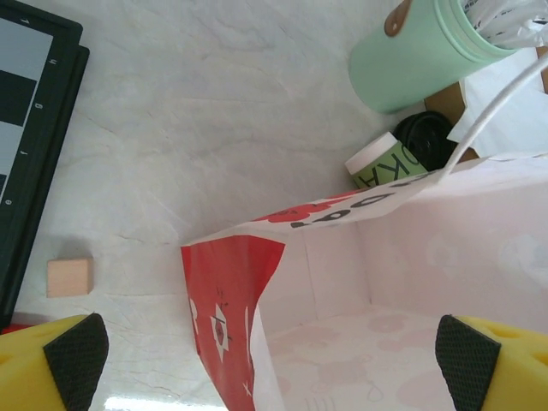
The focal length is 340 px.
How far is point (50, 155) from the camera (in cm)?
29.0
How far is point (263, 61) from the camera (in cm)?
38.4
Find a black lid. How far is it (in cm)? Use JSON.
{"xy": [425, 136], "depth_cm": 43.0}
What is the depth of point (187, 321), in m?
0.33
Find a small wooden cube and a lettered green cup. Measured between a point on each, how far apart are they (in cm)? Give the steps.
Small wooden cube: pixel (68, 276), depth: about 27.0 cm
Lettered green cup: pixel (385, 164), depth: about 35.2 cm
Offset across the image: about 30.2 cm
Depth offset = 35.2 - 27.0 = 8.2 cm
Distance = sqrt(offset across the image^2 + depth offset^2) = sqrt(30.2^2 + 8.2^2) = 31.3 cm
